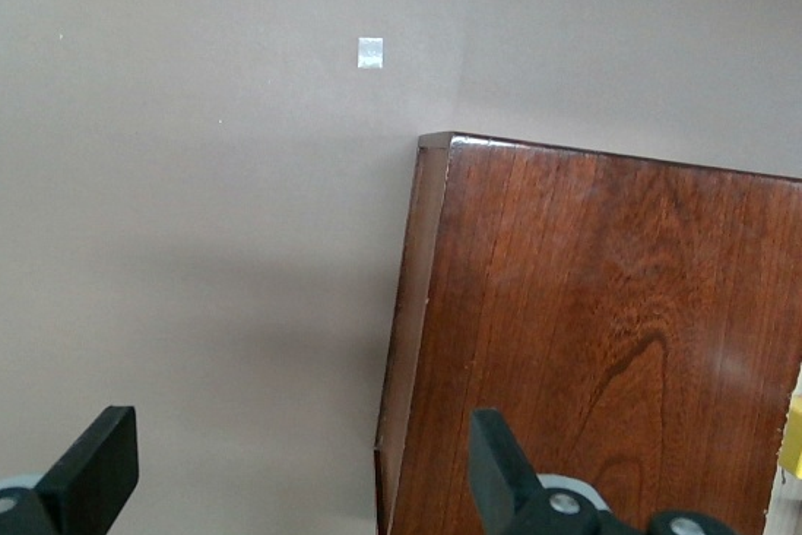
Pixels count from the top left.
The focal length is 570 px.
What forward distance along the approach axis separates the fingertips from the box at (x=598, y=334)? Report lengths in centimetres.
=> approximately 20.9 cm
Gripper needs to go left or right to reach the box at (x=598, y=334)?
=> right
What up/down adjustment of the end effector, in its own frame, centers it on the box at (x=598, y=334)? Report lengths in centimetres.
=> down: 4.0 cm
